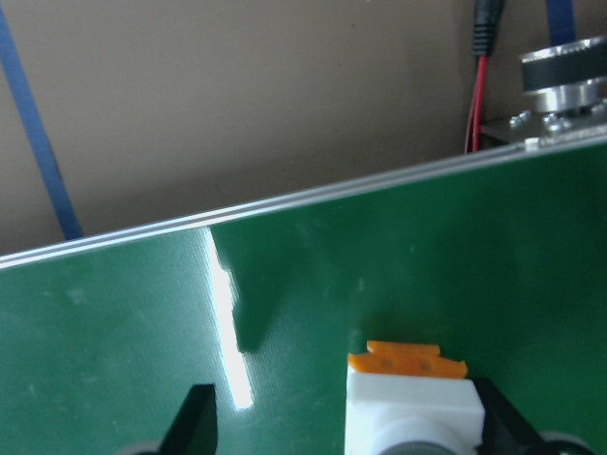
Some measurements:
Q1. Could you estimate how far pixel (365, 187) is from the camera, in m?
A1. Estimated at 0.143 m.

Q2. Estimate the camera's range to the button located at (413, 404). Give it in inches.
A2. It's about 5.0 in away.

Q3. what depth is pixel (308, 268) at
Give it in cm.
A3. I'd estimate 15.4 cm.

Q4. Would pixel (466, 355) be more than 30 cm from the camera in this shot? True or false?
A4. false

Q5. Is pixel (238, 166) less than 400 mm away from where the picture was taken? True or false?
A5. true

